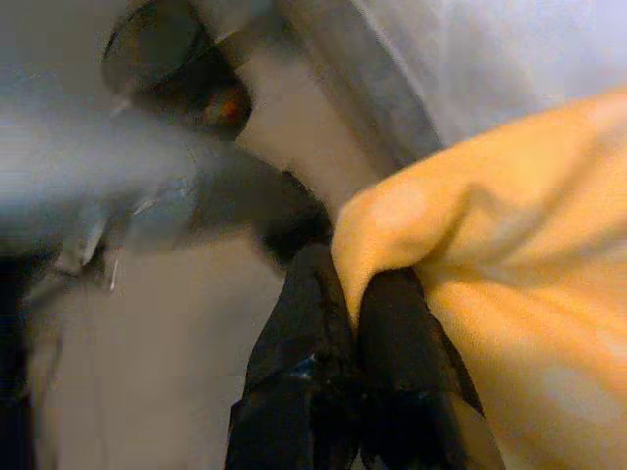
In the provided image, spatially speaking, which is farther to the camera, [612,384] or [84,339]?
[84,339]

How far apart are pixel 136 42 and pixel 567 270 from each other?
0.990 meters

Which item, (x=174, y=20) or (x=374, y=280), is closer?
(x=374, y=280)

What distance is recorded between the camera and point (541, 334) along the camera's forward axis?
3.12 inches

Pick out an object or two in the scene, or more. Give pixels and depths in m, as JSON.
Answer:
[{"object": "yellow blanket", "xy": [489, 246], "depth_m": 0.075}]

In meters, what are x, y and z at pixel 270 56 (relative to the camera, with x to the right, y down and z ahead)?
(-0.107, -0.443, 0.989)

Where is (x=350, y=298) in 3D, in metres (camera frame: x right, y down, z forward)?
(0.007, 0.012, 0.069)

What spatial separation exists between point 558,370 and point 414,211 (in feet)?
0.143

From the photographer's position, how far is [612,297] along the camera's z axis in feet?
0.265

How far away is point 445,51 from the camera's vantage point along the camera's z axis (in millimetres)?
199

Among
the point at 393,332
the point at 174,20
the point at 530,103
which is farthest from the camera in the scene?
the point at 174,20

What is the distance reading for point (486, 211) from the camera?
0.072 metres

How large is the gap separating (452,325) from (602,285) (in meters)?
0.033

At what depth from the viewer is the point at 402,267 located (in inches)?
2.81

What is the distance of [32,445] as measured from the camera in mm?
898

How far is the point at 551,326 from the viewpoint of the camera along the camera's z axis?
8.1cm

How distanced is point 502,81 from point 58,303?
1151 millimetres

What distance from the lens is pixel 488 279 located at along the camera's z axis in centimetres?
8.1
